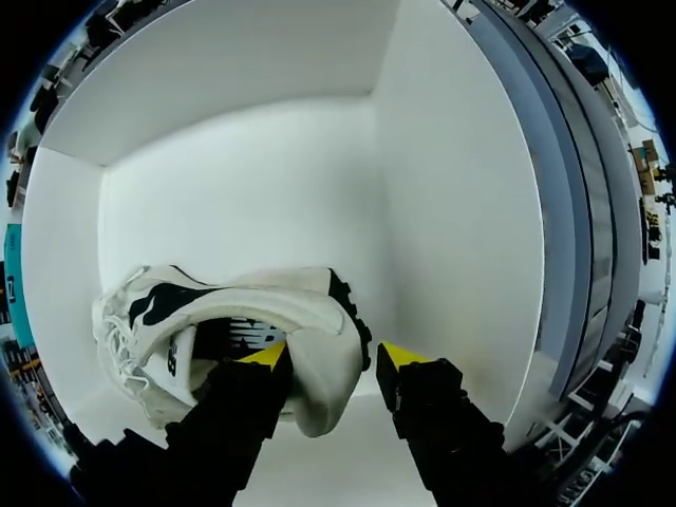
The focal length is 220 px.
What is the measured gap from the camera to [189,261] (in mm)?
175

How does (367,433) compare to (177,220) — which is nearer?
(367,433)

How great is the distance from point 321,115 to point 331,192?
7.9 centimetres

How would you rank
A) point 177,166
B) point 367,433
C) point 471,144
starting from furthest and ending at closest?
point 177,166 → point 367,433 → point 471,144

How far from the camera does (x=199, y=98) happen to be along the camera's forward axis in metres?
0.14

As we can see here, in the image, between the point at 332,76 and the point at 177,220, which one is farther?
the point at 177,220

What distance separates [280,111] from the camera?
0.572ft

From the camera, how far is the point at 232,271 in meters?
0.18

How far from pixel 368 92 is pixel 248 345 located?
244 mm

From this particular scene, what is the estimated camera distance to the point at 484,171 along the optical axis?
2.55 inches

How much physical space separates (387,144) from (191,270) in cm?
20.4

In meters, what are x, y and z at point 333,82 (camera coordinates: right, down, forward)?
(-0.003, -0.158, 0.154)

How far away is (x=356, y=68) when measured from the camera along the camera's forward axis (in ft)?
0.44

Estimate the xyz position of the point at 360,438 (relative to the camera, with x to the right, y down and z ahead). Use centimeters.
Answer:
(2.0, 14.4, 13.5)

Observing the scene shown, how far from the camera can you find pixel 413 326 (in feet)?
0.50

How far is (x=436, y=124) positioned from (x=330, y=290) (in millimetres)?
132

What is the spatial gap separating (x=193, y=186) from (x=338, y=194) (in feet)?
0.45

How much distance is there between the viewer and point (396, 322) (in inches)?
7.18

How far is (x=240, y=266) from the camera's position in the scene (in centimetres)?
17.7

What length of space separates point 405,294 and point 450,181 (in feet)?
0.32

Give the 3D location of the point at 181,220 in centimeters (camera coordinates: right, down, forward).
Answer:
(-14.8, -3.7, 17.3)

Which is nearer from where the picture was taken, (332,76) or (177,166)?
(332,76)

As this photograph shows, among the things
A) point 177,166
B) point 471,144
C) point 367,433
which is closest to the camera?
point 471,144
